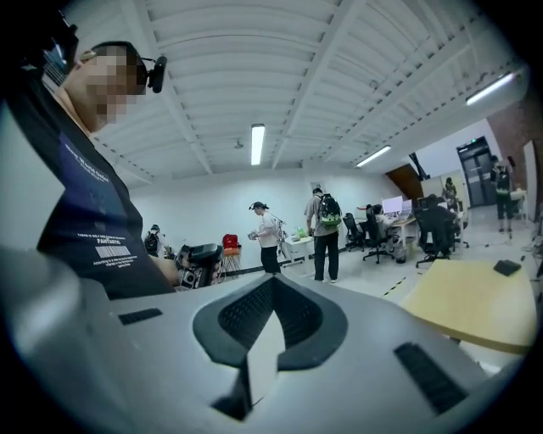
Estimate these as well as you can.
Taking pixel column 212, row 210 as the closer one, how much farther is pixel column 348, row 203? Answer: Pixel column 348, row 203 sits 0.69 m further back.
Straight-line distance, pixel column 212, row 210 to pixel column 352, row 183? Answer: Estimated: 4.66 m.
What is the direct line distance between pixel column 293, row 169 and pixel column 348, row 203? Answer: That's roughly 2.17 m.
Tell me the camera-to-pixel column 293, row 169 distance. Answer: Its depth is about 3.81 m.
